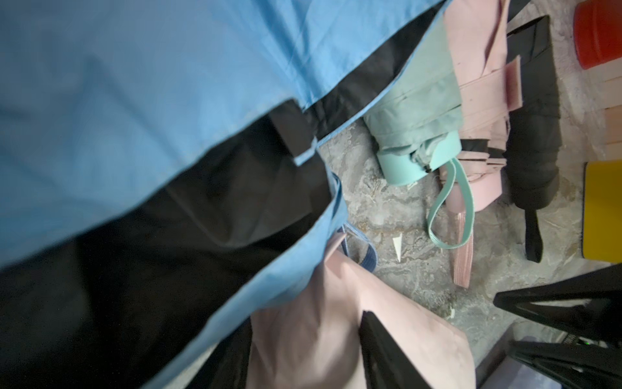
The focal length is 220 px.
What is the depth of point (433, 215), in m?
0.17
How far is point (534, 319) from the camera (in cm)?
16.7
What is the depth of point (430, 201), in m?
0.18
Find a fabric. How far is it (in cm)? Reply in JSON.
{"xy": [534, 142], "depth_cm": 19.7}
